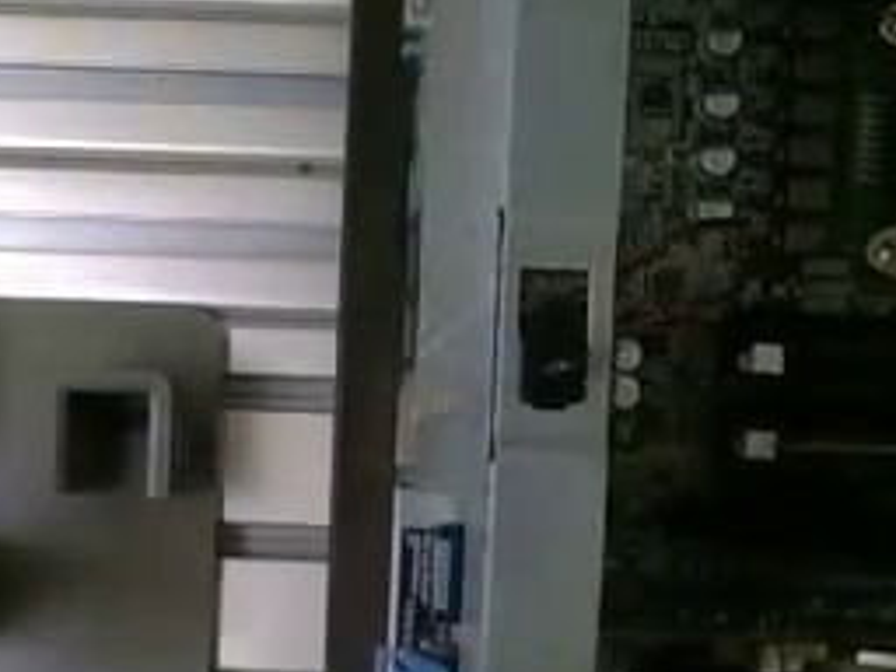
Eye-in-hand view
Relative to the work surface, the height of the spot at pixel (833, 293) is 1.7 cm.
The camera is 36.6 cm above the work surface.
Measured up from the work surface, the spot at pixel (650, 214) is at 1.8 cm.
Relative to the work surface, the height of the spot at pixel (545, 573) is 16.9 cm.
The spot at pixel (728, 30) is 1.7 cm above the work surface.
